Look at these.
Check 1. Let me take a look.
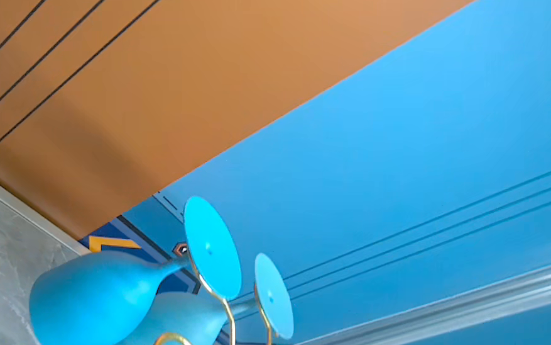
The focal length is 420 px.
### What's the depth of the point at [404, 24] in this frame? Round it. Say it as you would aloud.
fifty-three centimetres

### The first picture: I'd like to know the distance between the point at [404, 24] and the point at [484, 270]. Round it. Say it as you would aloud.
fifty-four centimetres

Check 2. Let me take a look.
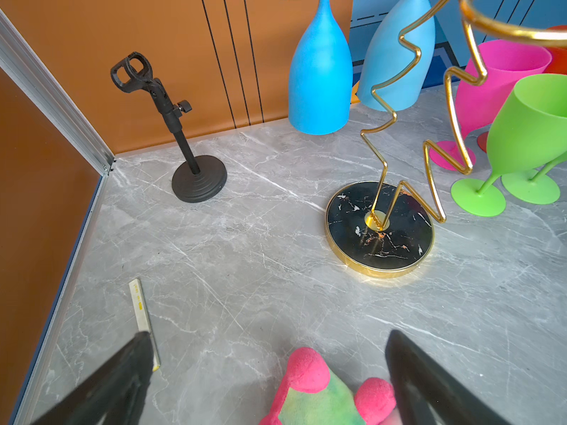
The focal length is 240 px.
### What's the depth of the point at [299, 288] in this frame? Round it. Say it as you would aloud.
thirty-five centimetres

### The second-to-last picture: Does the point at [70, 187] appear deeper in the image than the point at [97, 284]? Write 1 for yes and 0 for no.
1

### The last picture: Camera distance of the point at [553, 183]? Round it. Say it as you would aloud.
forty-one centimetres

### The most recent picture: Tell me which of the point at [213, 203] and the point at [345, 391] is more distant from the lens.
the point at [213, 203]

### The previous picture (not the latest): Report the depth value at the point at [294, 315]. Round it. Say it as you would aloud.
ninety-one centimetres

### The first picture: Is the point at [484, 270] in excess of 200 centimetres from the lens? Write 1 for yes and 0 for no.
0

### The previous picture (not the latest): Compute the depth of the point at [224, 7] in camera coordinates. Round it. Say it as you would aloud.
forty-seven centimetres

